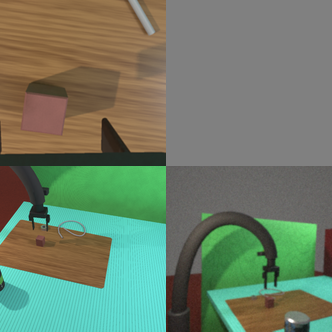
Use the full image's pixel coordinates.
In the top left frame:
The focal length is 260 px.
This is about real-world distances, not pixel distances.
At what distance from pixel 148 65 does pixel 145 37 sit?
0.091ft

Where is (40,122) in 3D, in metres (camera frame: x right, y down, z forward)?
(-0.034, 0.033, 0.213)

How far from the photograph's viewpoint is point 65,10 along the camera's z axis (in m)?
0.25

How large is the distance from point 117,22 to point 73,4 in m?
0.04

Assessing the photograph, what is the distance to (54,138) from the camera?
26.6cm

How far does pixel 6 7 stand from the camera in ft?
0.79

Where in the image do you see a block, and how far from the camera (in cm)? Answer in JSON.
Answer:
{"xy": [44, 109], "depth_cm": 21.1}

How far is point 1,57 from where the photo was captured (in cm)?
24.6

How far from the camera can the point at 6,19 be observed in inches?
9.50

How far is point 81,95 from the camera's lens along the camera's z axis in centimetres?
26.2

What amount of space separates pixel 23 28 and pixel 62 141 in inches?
4.71

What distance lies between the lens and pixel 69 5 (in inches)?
9.72

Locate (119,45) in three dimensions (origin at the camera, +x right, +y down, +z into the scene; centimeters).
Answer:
(3.5, -3.6, 25.9)

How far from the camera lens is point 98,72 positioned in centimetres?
26.1
